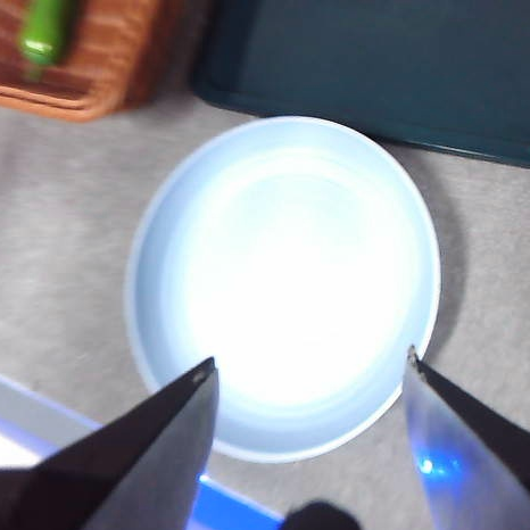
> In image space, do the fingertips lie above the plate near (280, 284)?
no
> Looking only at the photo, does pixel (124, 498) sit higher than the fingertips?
no
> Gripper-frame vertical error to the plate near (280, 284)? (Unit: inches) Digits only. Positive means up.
-2.1
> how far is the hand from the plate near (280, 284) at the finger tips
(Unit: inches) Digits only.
8.0
